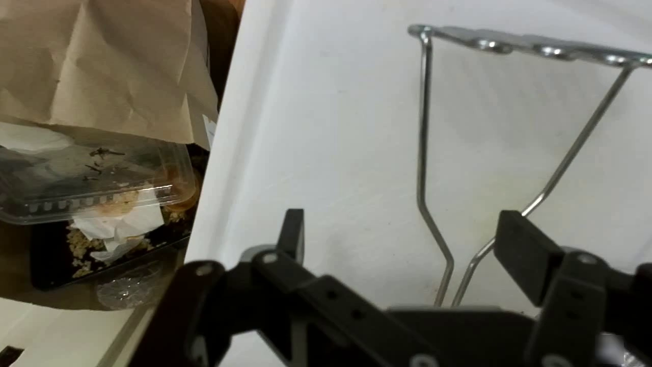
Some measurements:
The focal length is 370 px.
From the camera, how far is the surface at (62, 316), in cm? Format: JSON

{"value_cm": 52.2}

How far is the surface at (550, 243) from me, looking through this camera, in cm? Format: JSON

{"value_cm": 12.9}

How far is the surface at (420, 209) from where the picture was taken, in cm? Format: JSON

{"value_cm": 21.3}

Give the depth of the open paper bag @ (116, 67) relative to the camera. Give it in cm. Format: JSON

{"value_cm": 35.0}

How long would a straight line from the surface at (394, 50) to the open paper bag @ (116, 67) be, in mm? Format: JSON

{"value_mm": 289}

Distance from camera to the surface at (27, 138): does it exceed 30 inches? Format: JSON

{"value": false}

